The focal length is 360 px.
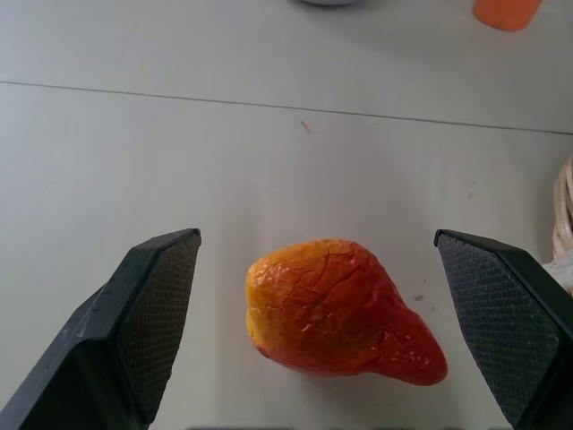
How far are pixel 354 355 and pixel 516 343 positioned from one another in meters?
0.06

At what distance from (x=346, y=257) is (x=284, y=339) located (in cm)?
3.5

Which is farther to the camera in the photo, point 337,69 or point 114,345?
point 337,69

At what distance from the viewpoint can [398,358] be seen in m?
0.11

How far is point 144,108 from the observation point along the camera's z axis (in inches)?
8.63

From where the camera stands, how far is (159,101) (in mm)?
224

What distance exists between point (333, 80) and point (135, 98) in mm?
133

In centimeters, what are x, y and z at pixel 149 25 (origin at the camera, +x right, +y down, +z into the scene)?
(-10.8, -15.1, 27.5)

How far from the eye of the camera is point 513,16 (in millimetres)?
291

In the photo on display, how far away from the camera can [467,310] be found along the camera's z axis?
8.6cm

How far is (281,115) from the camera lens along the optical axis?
0.737 feet

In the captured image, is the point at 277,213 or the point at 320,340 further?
the point at 277,213

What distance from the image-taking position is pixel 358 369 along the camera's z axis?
0.12 m

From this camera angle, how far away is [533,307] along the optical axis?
63 millimetres

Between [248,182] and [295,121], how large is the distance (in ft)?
0.19

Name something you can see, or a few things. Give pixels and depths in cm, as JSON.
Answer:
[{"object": "small red-orange fruit", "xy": [341, 310], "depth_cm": 11.4}]

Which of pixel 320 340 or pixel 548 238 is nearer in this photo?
pixel 320 340

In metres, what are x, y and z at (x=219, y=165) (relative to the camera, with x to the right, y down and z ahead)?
(-0.037, -0.029, 0.198)
